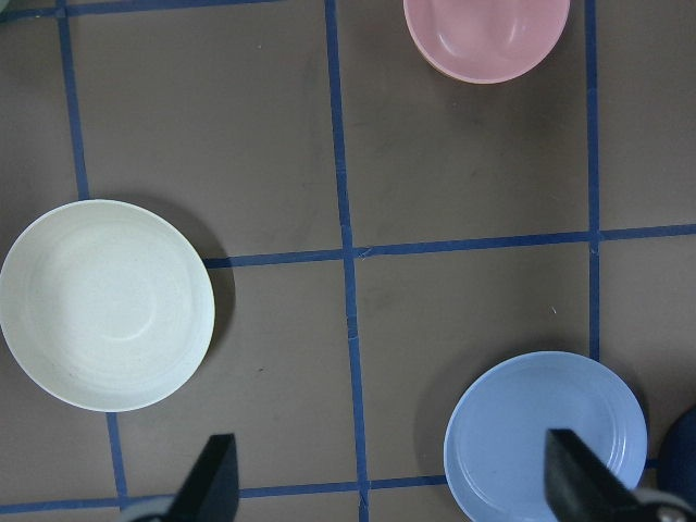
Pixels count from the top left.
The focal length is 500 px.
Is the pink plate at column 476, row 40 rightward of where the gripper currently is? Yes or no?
Yes
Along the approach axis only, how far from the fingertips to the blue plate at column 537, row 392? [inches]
13.2
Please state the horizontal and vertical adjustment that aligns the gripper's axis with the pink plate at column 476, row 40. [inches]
right 4.0, then up 9.1
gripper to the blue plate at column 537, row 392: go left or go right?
right
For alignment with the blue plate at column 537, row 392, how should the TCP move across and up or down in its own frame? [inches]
right 6.8, then down 4.1
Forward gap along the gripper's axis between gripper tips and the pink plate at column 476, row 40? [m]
0.320
